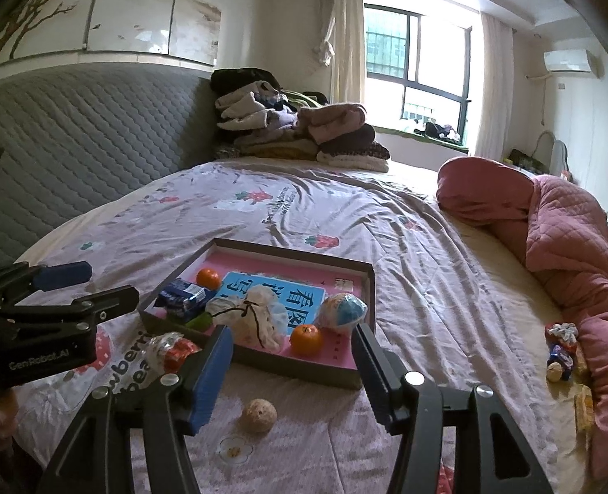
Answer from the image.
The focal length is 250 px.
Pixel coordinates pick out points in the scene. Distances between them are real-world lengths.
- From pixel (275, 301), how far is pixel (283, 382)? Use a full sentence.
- Pixel (275, 301) and pixel (283, 382) are 10.0 centimetres apart.
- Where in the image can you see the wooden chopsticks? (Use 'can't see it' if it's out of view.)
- can't see it
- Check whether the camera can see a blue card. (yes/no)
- yes
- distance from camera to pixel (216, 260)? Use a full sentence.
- The camera is separated from pixel (216, 260) by 44.8 centimetres.
